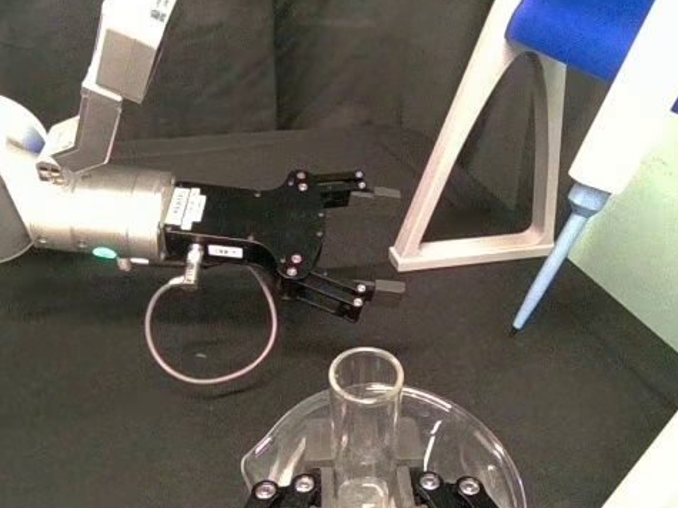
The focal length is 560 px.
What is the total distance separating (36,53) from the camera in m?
0.641

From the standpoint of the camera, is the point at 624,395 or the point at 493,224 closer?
the point at 624,395

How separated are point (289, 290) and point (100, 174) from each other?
0.426 ft

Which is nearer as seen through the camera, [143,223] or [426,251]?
[143,223]

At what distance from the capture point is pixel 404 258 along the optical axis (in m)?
0.511

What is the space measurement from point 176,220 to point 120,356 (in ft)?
0.419

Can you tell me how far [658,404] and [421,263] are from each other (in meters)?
0.212

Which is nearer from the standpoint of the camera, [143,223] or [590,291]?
[143,223]

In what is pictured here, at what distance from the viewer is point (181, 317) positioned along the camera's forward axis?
1.432 ft

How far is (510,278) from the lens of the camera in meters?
0.519

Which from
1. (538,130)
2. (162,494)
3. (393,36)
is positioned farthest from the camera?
(393,36)

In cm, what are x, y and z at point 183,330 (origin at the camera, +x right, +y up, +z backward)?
(-11.8, -5.8, -42.4)

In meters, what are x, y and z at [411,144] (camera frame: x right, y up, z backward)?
(0.099, 0.148, -0.768)

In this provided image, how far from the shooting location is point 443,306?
0.478 metres

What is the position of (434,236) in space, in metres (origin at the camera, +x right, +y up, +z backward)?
(0.096, 0.018, -0.571)

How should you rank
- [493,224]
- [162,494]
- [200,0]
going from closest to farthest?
[162,494] → [493,224] → [200,0]

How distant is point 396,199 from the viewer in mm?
387

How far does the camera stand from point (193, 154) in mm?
700

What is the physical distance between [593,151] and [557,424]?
191 mm

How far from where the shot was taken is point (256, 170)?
2.207 feet

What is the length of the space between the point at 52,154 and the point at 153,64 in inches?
3.81

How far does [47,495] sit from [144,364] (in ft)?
0.353

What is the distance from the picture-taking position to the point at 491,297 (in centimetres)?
49.5
